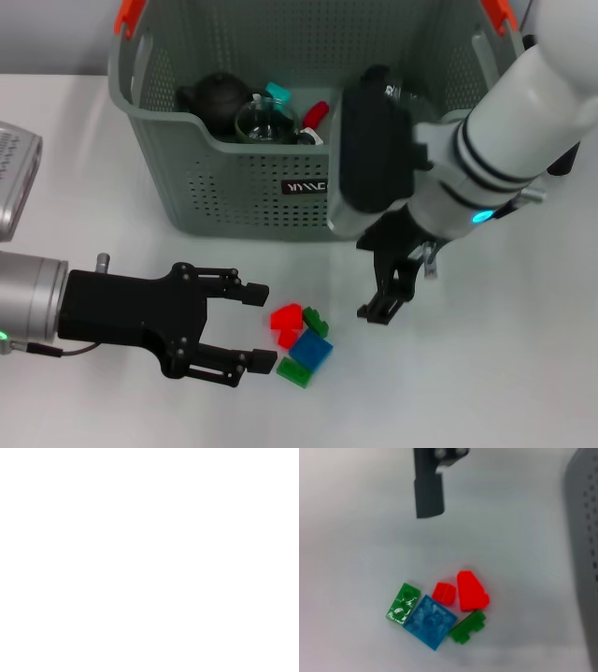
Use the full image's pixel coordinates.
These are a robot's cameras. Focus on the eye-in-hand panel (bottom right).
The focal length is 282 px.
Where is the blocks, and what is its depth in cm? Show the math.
Position in the image: (432, 622)
Opposite edges: (414, 610), (447, 634)
Apparent size = √((447 − 414)² + (634 − 610)²) = 41 px
Actual size ≈ 3.3 cm
Depth = focal length × actual size / apparent size = 282 × 3.3 / 41 = 22.7 cm
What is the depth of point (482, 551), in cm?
25.6
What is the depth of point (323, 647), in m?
0.223
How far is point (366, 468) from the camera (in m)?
0.266
